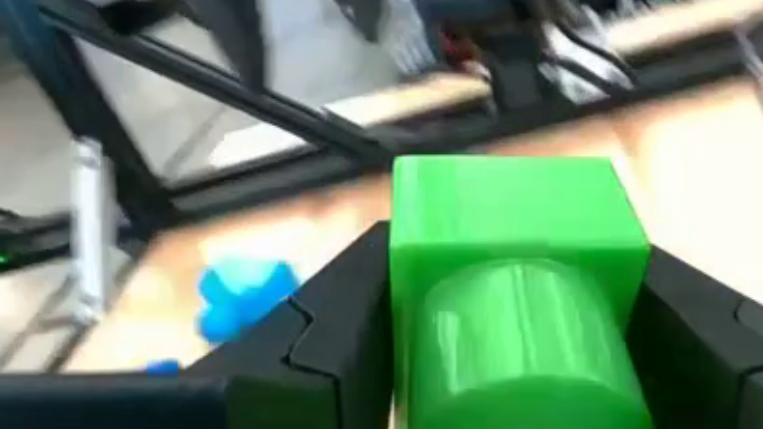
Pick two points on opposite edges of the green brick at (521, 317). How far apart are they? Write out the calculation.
Physical span ≈ 3.0 cm
Endpoints: (392, 320), (630, 315)
Span in pixels = √((630 - 392)² + (320 - 315)²) = 238 px
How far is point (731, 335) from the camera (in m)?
0.06
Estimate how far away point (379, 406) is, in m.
0.08
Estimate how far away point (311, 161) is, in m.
0.56
